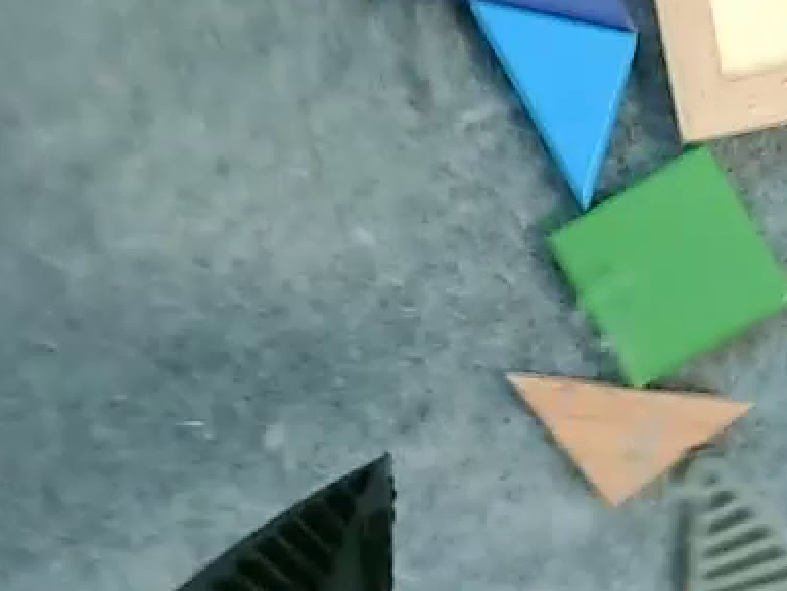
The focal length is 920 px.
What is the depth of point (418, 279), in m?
0.21
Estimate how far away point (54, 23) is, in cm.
22.4
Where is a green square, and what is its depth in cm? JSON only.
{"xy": [671, 264], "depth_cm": 18.6}
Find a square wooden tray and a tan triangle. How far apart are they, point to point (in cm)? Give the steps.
Square wooden tray: at (728, 84), depth: about 18.2 cm
Tan triangle: at (624, 432), depth: about 18.9 cm
Gap across the image: about 7.1 cm
Depth gap = 18.9 - 18.2 = 0.7 cm
Distance = sqrt(gap across the image^2 + depth gap^2) = sqrt(7.1^2 + 0.7^2) = 7.1 cm
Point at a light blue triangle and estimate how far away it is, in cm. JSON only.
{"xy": [569, 76], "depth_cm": 18.8}
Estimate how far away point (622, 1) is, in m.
0.19
